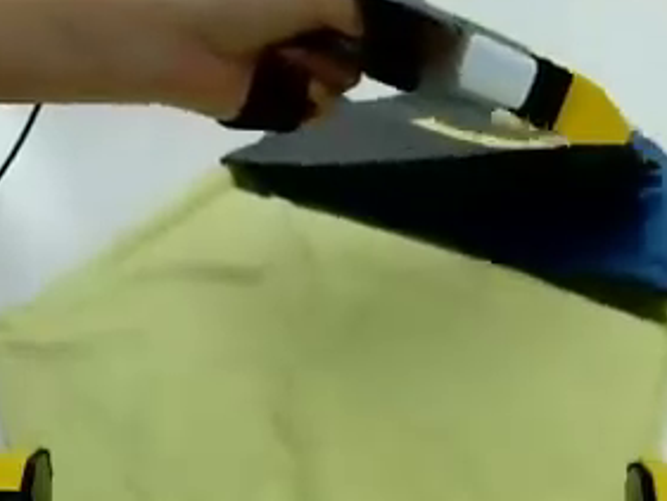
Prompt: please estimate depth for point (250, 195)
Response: ~14.2 in

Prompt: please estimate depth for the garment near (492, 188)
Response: ~11.3 in

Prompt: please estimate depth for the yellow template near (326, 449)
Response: ~7.4 in

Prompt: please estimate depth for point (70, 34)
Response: ~5.6 in

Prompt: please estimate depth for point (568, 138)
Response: ~7.3 in

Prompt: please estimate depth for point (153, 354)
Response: ~9.7 in

